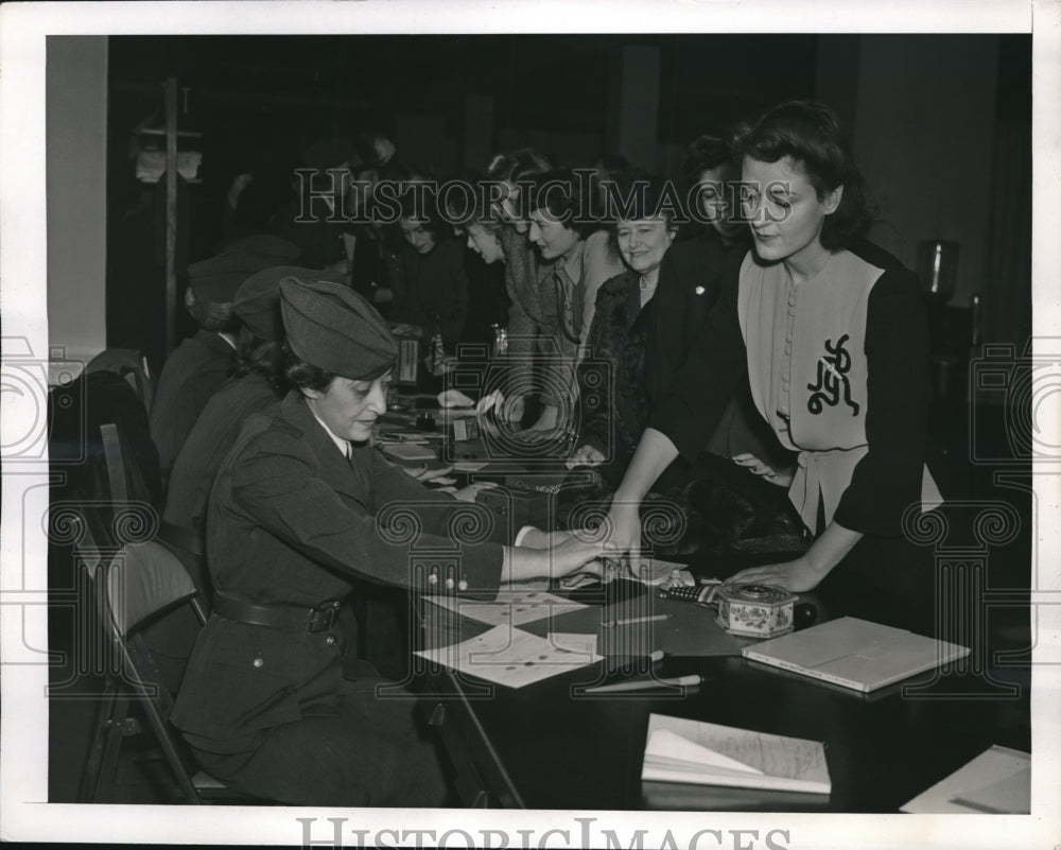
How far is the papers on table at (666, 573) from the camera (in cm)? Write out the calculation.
Edges: (630, 571), (690, 572)
Real span: about 13.3 cm
Span in pixels = sqrt((690 - 630)^2 + (572 - 571)^2) = 60 px
Focal length: about 1030 px
Depth = focal length * real span / span in pixels = 1030 * 13.3 / 60 = 228.3 cm
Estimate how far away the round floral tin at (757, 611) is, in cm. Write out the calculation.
Edges: (716, 609), (794, 613)
Real span: about 14.9 cm
Span in pixels = sqrt((794 - 716)^2 + (613 - 609)^2) = 78 px
Depth = focal length * real span / span in pixels = 1030 * 14.9 / 78 = 196.8 cm
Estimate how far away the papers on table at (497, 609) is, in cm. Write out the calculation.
Edges: (422, 599), (586, 606)
Real span: about 34.0 cm
Span in pixels = sqrt((586 - 422)^2 + (606 - 599)^2) = 164 px
Depth = focal length * real span / span in pixels = 1030 * 34.0 / 164 = 213.5 cm
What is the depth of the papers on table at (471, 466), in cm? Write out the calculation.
Edges: (452, 466), (485, 467)
Real span: about 10.6 cm
Span in pixels = sqrt((485 - 452)^2 + (467 - 466)^2) = 33 px
Depth = focal length * real span / span in pixels = 1030 * 10.6 / 33 = 330.8 cm
